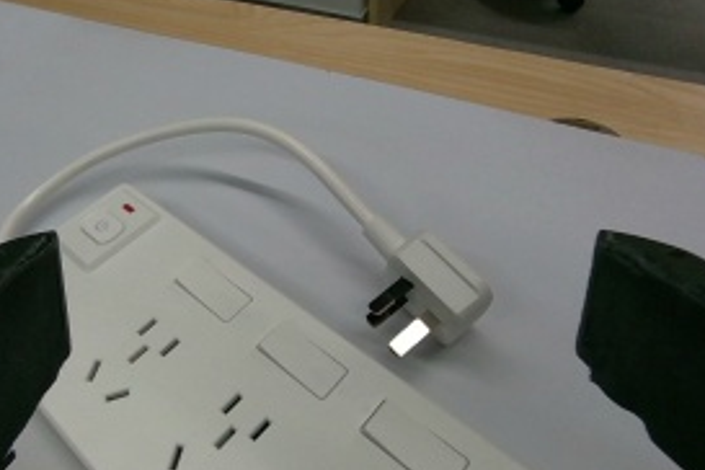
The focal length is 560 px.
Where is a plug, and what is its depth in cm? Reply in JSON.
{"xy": [442, 293], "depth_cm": 19.0}
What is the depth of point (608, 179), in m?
0.264
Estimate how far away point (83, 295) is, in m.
0.213
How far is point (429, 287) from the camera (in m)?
0.191
